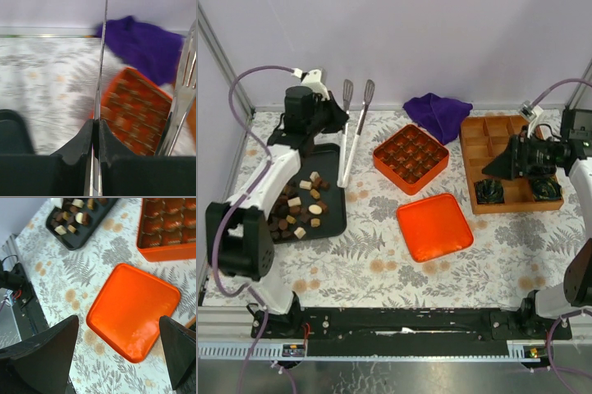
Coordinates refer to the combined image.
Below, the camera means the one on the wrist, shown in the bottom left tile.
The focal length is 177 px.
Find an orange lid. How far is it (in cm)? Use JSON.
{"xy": [132, 308], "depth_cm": 41.0}
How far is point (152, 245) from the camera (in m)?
0.393
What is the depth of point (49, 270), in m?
0.601
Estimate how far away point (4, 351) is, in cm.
7.4
